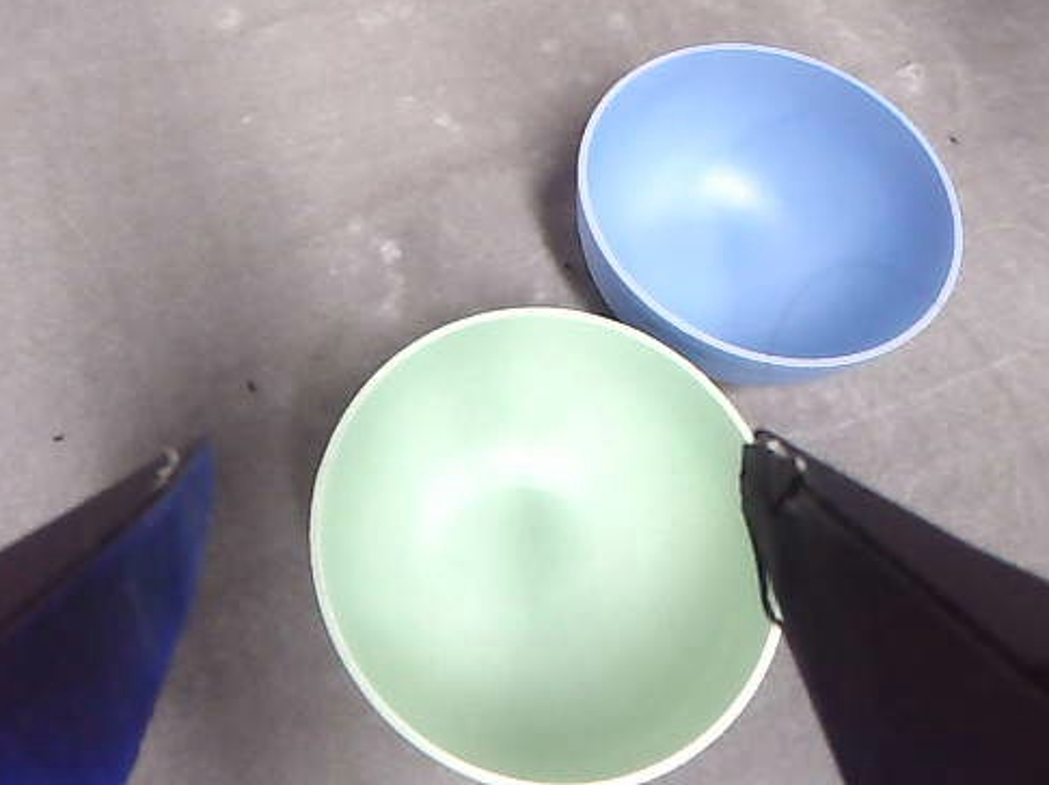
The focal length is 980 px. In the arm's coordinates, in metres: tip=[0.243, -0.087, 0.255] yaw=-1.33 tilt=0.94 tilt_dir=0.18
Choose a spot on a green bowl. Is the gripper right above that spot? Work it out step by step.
Green bowl: at (534, 563)
Spot straight below the gripper: (432, 710)
Offset right in the image ≈ 0.038 m
Offset up in the image ≈ 0.058 m
Image right, in the arm's axes = (cos(yaw), sin(yaw)) = (cos(-1.33), sin(-1.33)) = (0.238, -0.971)
Image up, in the arm's axes = (-sin(yaw), cos(yaw)) = (0.971, 0.238)
Move = offset right * image right + offset up * image up = 0.038 * (0.238, -0.971) + 0.058 * (0.971, 0.238) = (0.065, -0.023) m
Target = tip + move = (0.243, -0.087) + (0.065, -0.023) = (0.308, -0.110) m
Length of the move = sqrt(0.065^2 + (-0.023)^2) = 0.069 m
Lined up (within 0.02 m)? 0.069 >= 0.02, so no
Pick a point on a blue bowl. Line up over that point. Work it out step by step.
Blue bowl: at (773, 225)
Spot straight below the gripper: (432, 710)
Offset right in the image ≈ 0.151 m
Offset up in the image ≈ 0.209 m
Image right, in the arm's axes = (cos(yaw), sin(yaw)) = (cos(-1.33), sin(-1.33)) = (0.238, -0.971)
Image up, in the arm's axes = (-sin(yaw), cos(yaw)) = (0.971, 0.238)
Move = offset right * image right + offset up * image up = 0.151 * (0.238, -0.971) + 0.209 * (0.971, 0.238) = (0.239, -0.097) m
Target = tip + move = (0.243, -0.087) + (0.239, -0.097) = (0.482, -0.184) m
Length of the move = sqrt(0.239^2 + (-0.097)^2) = 0.258 m
Lined up already (within 0.02 m)? 0.258 >= 0.02, so no
